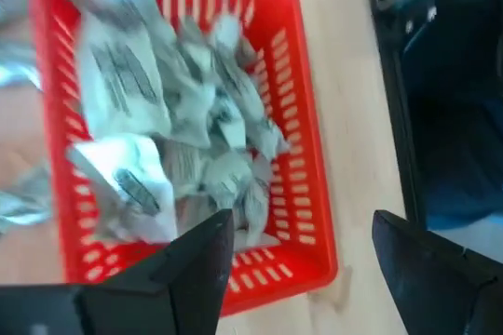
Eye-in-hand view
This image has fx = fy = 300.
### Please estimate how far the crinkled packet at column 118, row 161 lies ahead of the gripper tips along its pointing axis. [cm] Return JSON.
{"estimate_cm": 1.3}

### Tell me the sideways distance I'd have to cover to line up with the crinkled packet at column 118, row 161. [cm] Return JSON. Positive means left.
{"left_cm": 7.1}

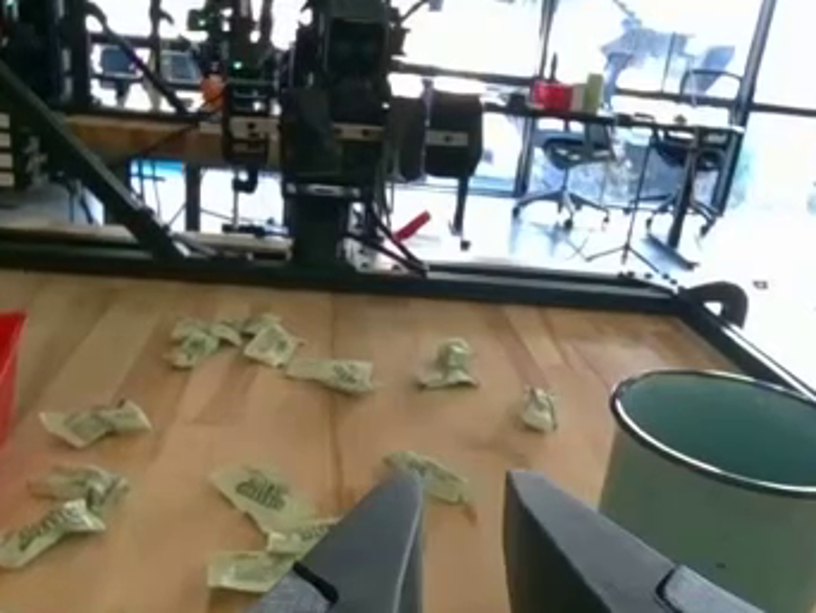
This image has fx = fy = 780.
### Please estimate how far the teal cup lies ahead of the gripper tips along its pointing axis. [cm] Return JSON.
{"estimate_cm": 24.1}

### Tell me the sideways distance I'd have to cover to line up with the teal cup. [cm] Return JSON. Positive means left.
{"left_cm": -15.0}

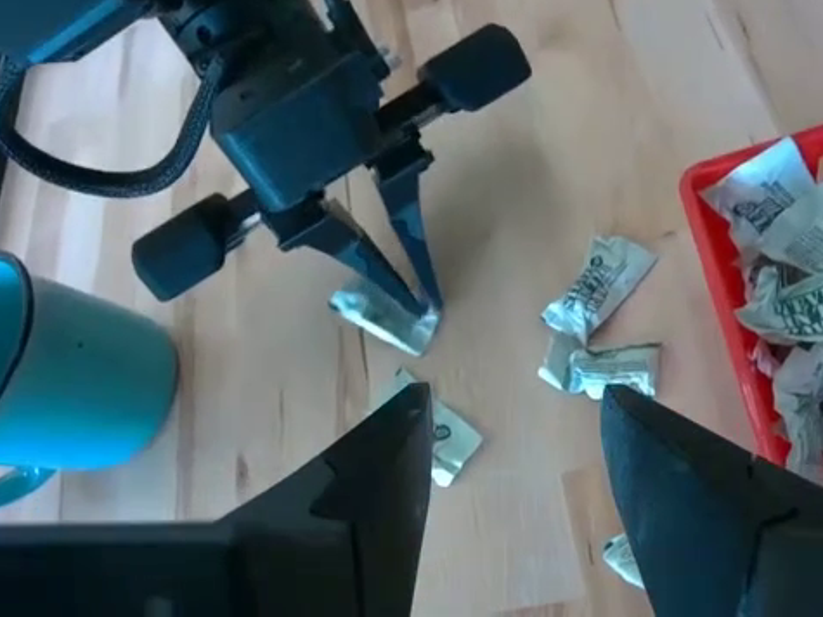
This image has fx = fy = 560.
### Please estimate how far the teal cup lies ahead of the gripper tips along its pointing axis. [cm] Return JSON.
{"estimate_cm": 14.4}

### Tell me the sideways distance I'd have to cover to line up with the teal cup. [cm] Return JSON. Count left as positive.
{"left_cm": 21.4}

